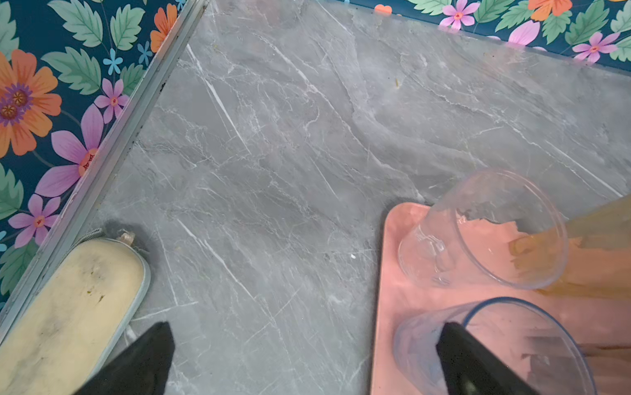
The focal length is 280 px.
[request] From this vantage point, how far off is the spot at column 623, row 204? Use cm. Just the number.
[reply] 22.6
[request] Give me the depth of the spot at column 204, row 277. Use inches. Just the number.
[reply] 11.8
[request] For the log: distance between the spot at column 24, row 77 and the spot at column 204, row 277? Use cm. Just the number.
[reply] 26.9
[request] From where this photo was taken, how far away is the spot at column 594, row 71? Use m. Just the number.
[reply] 0.479
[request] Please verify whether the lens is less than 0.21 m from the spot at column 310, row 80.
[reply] No
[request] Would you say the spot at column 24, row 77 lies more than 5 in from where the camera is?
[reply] Yes
